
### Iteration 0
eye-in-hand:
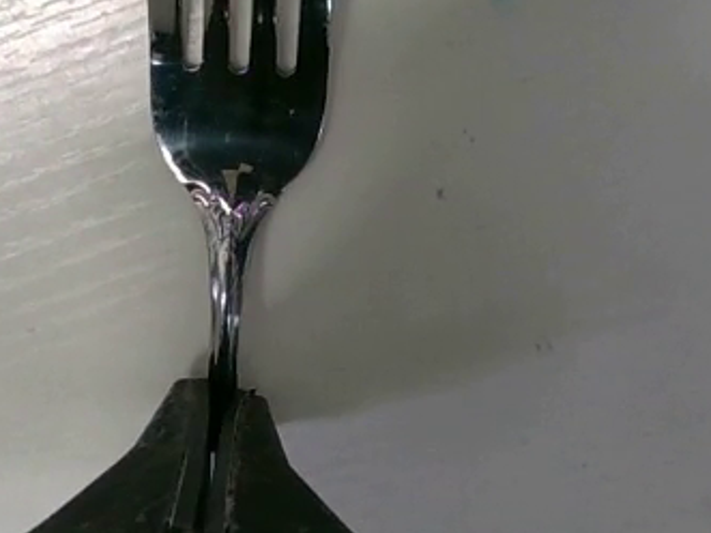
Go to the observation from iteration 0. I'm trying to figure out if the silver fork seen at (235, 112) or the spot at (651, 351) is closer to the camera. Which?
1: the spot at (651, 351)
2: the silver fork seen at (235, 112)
2

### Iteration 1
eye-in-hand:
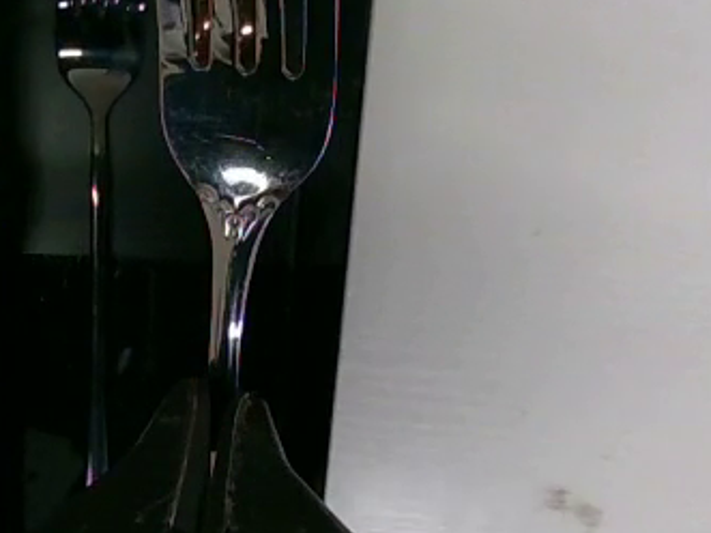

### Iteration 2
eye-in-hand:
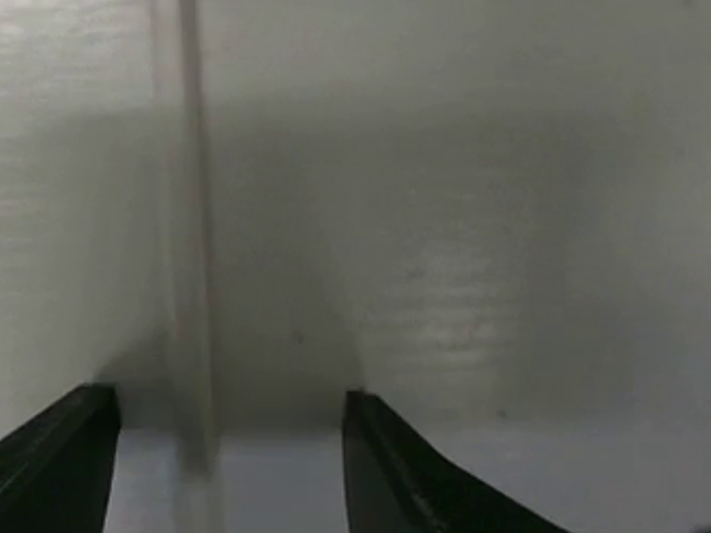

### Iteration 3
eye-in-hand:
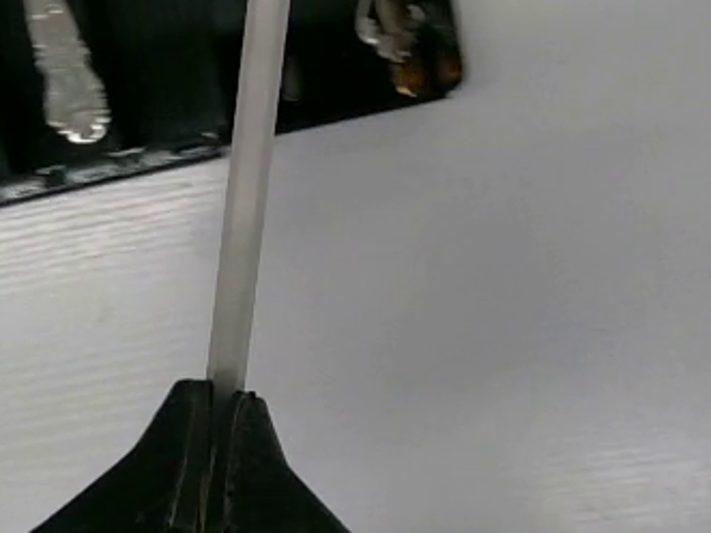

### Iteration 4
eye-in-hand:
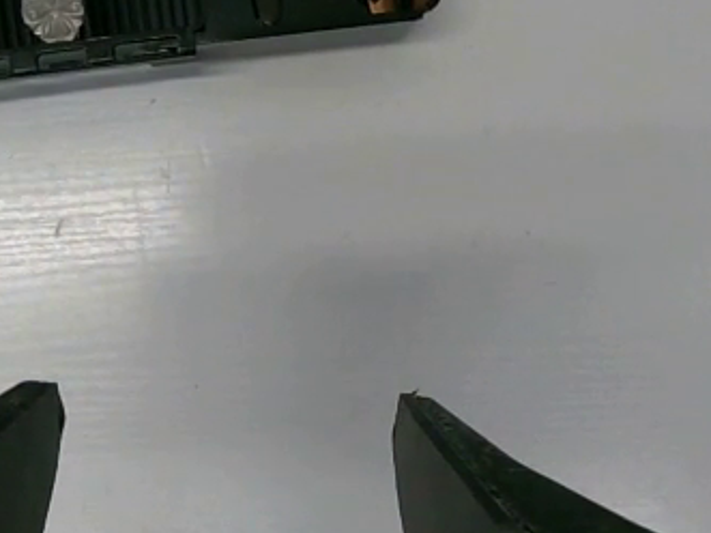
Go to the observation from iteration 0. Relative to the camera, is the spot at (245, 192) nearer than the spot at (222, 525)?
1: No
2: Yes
1
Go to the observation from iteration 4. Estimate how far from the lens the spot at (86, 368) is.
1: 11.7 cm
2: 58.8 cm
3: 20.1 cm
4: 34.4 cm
4
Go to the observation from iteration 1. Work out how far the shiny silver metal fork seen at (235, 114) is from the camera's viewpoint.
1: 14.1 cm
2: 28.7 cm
1
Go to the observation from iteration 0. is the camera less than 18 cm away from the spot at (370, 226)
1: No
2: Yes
2
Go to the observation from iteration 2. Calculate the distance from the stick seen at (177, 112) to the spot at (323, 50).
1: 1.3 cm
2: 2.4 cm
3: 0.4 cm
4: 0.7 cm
2
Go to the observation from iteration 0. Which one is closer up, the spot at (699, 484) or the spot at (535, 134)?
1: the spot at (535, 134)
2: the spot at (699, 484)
1
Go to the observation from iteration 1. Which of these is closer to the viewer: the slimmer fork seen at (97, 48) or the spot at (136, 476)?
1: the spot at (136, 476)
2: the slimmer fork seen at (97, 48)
1
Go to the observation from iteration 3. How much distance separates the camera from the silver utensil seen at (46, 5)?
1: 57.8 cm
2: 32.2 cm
2
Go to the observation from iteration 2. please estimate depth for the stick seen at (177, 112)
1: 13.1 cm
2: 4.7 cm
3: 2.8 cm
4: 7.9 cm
1
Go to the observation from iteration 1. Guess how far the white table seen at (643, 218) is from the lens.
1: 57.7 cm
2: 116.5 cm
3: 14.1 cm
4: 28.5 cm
4
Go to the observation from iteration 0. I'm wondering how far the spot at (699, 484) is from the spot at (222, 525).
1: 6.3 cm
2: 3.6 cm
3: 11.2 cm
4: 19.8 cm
3
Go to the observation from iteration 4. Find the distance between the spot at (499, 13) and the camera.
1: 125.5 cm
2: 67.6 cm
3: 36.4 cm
3
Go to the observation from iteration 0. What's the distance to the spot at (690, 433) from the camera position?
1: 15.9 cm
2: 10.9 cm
1
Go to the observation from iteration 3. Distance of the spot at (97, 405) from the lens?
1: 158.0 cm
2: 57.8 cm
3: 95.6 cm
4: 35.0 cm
4
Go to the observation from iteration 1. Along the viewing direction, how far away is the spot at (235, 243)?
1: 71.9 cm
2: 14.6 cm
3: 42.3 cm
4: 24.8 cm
2
